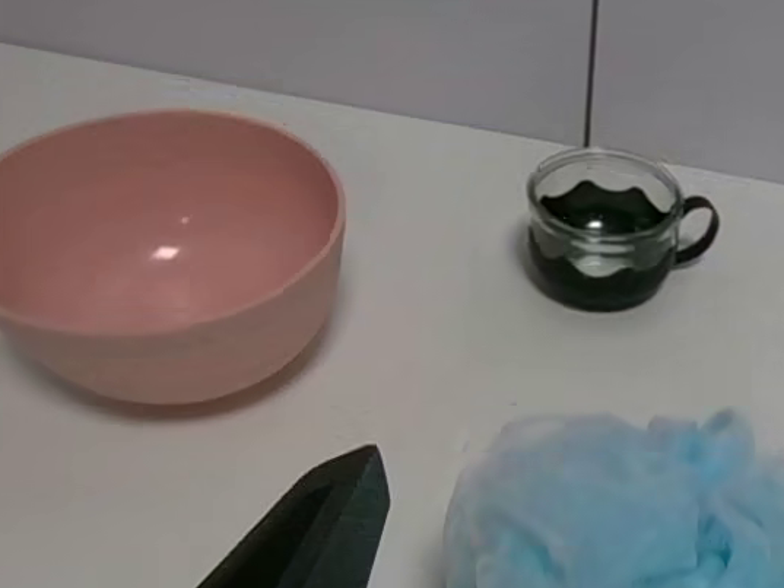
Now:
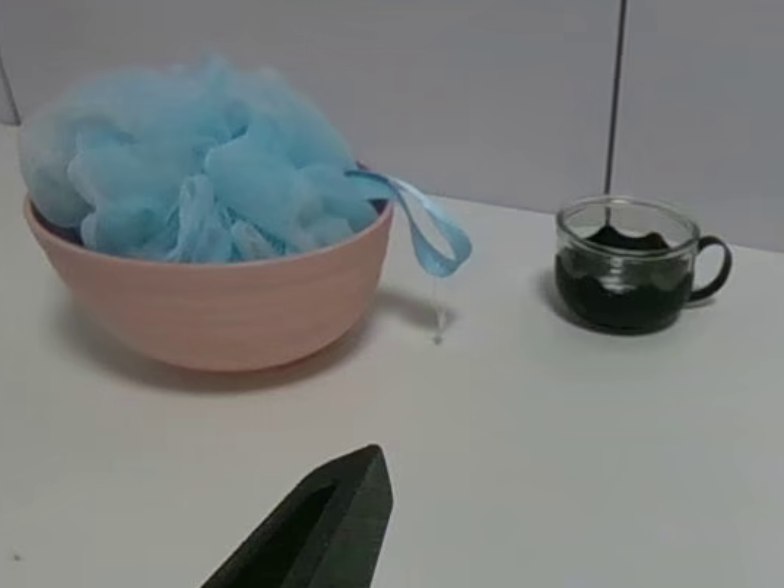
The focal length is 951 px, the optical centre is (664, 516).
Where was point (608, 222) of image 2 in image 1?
[585, 177]
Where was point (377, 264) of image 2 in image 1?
[335, 274]
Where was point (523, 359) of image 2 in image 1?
[497, 350]
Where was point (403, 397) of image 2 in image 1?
[378, 397]
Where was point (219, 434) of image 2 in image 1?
[187, 466]
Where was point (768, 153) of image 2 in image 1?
[763, 81]
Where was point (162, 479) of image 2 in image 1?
[133, 528]
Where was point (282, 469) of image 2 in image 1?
[253, 509]
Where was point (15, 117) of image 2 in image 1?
out of view
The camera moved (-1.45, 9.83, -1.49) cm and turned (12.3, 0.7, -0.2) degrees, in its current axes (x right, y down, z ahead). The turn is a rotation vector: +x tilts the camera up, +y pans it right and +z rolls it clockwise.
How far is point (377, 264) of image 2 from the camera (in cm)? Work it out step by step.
Same point in image 1: (335, 274)
Lens distortion: small
Corrected for the turn = (335, 274) rotated by (-12.3, -0.7, 0.2) degrees = (333, 481)
Shift in y = 481 − 264 = 217 px
Pixels from centre = 481 − 516 = -35 px
Depth = (focal length × move down − pixels from centre × move ahead) ÷ shift = (951 × 9.83 − (-35) × (-1.49)) ÷ 217 = (9348.33 − 52.15) ÷ 217 = 9296.18 ÷ 217 = 42.8 cm
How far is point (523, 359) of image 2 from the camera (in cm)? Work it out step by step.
Same point in image 1: (497, 350)
Lens distortion: small
Corrected for the turn = (497, 350) rotated by (-12.3, -0.7, 0.2) degrees = (488, 555)
Shift in y = 555 − 359 = 196 px
Pixels from centre = 555 − 516 = 39 px
Depth = (focal length × move down − pixels from centre × move ahead) ÷ shift = (951 × 9.83 − 39 × (-1.49)) ÷ 196 = (9348.33 − (-58.11)) ÷ 196 = 9406.44 ÷ 196 = 48.0 cm
